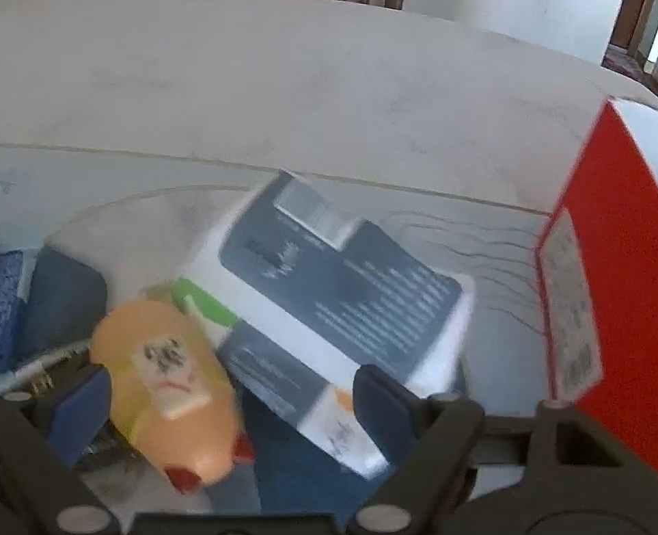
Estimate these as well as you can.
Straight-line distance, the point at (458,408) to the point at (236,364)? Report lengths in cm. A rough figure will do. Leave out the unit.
12
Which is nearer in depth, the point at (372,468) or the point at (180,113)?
point at (372,468)
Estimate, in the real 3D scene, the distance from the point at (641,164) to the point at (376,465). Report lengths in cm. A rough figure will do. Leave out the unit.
16
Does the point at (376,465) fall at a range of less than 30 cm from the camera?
Yep.
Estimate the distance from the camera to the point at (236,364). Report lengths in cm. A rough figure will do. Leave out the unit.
20
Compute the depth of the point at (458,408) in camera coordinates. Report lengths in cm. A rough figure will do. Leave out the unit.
10
